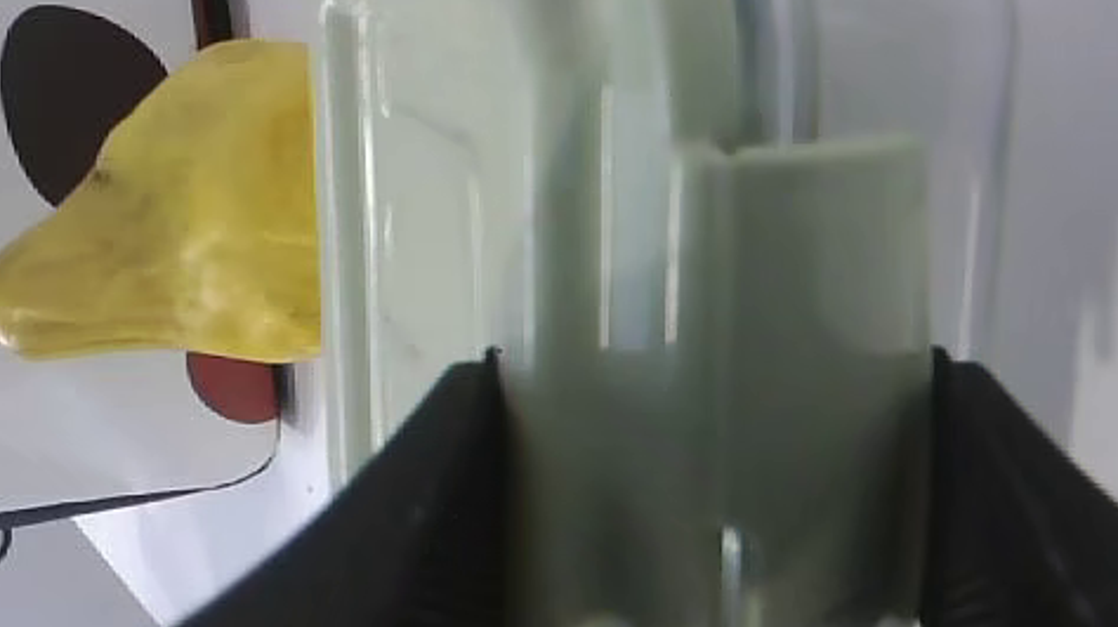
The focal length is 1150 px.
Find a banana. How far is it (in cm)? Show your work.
Location: (185, 243)
Endpoints: (152, 93), (152, 347)
Apparent span = 347 - 93 = 254 px
Real span ≈ 5.5 cm
Depth = focal length × real span / apparent span = 1150 × 5.5 / 254 = 24.9 cm
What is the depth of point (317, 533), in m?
0.084
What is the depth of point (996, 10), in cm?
15.1
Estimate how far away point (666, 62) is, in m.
0.091
